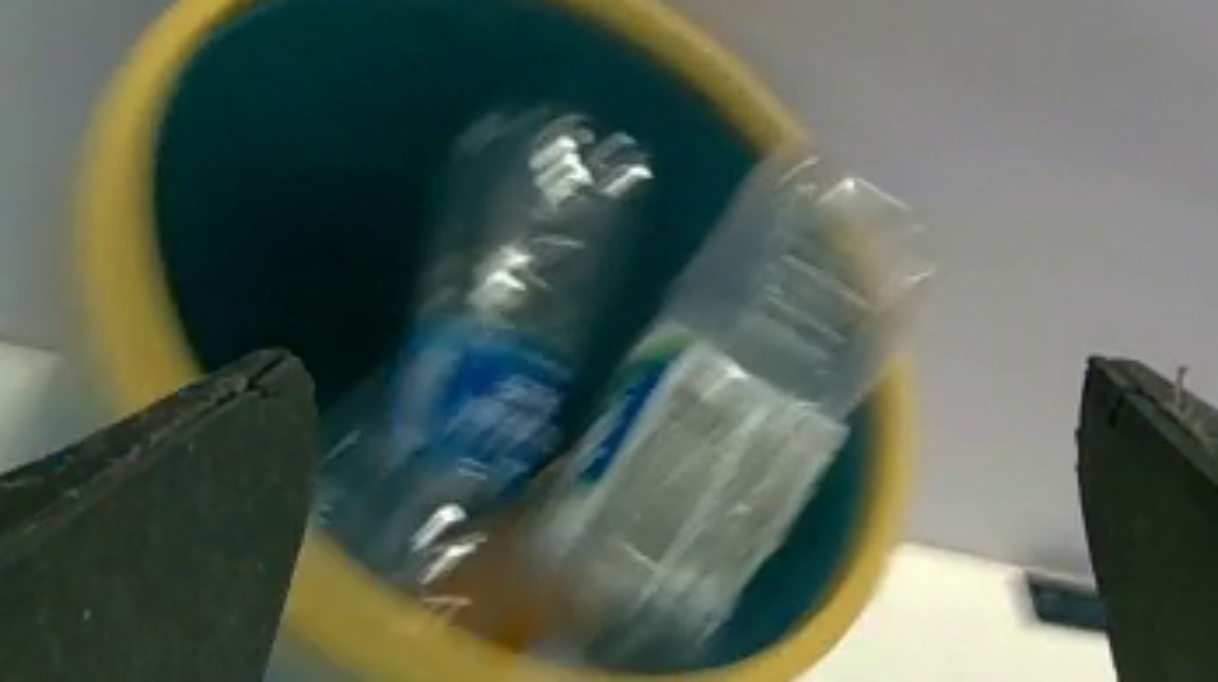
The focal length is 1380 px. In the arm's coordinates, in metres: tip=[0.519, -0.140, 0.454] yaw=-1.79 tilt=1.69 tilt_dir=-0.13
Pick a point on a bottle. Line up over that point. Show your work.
Bottle: pixel (701, 463)
Where the gripper would land: below the image
Gap right in the image ≈ 0.117 m
Gap up in the image ≈ 0.153 m
Image right, in the arm's axes = (cos(yaw), sin(yaw)) = (cos(-1.79), sin(-1.79)) = (-0.217, -0.976)
Image up, in the arm's axes = (-sin(yaw), cos(yaw)) = (0.976, -0.217)
Move = gap right * image right + gap up * image up = 0.117 * (-0.217, -0.976) + 0.153 * (0.976, -0.217) = (0.124, -0.147) m
Target = tip + move = (0.519, -0.140) + (0.124, -0.147) = (0.643, -0.287) m
Distance to move = sqrt(0.124^2 + (-0.147)^2) = 0.192 m
Lined up already (within 0.02 m)? 0.192 >= 0.02, so no
